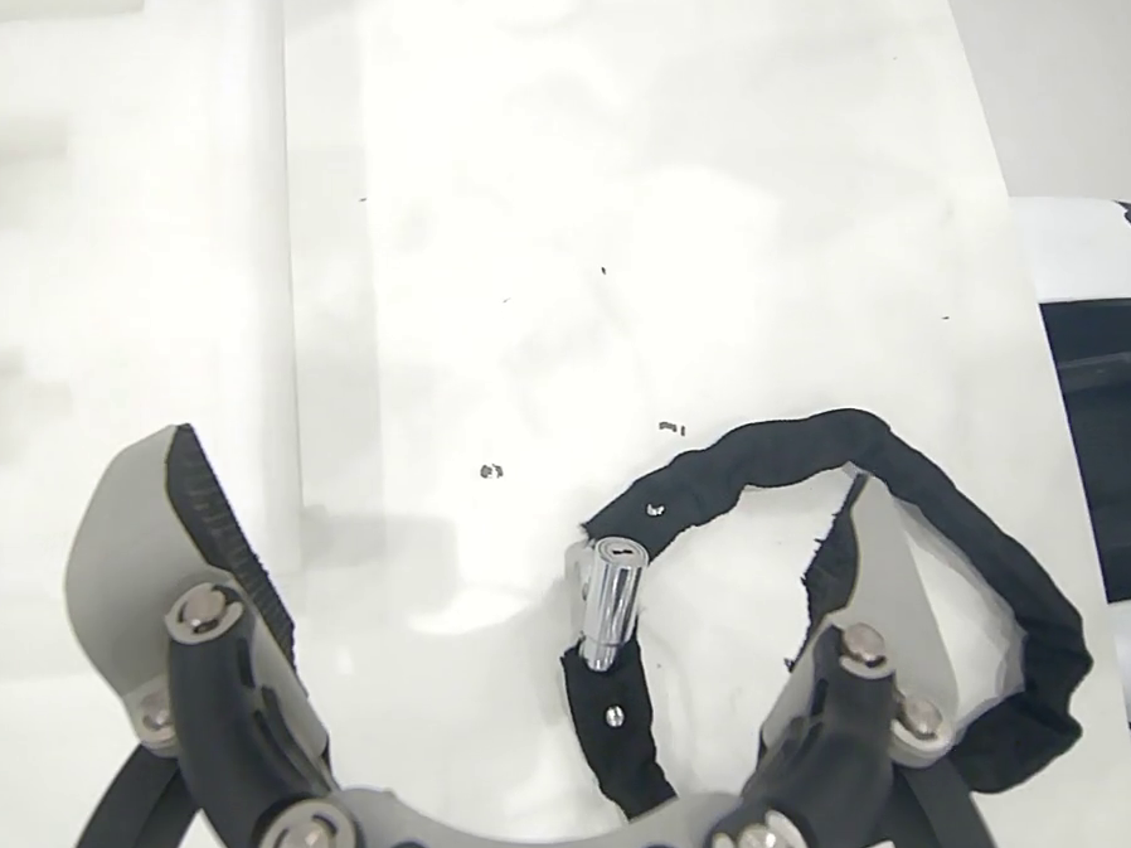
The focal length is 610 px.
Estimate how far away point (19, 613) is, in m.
0.211
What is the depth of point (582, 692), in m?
0.221
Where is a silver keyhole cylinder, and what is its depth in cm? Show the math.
Pixel: (611, 592)
Endpoints: (596, 671), (623, 537)
Size in the image = √((623 - 596)² + (671 - 537)²) = 137 px
True size ≈ 5.0 cm
Depth = focal length · true size / size in the image = 610 · 5.0 / 137 = 22.3 cm
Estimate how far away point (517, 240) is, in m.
0.270
